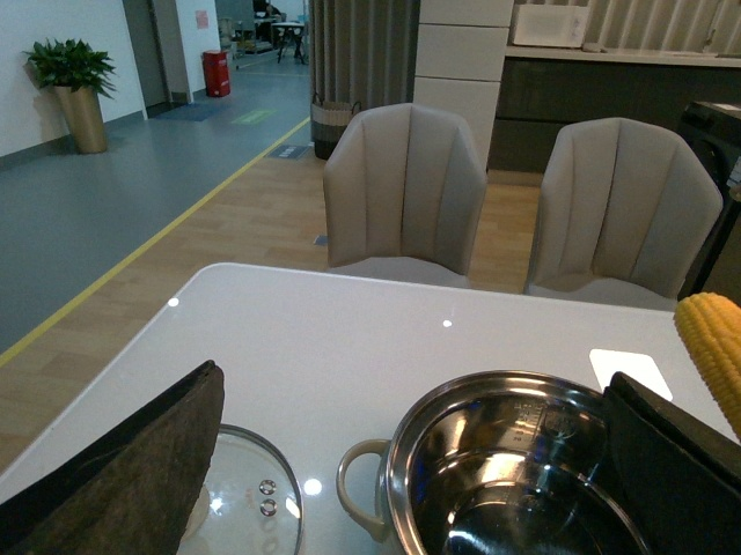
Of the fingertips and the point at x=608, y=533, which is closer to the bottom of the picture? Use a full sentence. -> The point at x=608, y=533 is closer to the bottom edge than the fingertips.
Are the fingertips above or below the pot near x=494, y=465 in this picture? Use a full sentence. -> The fingertips appear above the pot near x=494, y=465 in the picture.
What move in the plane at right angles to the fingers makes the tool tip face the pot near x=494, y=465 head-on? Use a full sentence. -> Before approaching the pot near x=494, y=465, the arm must first move 10.4 cm right and 28.1 cm down.
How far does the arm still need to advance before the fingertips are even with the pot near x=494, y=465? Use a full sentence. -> Projected onto the approach axis, the distance from the fingertips to the pot near x=494, y=465 comes to 20.1 cm.
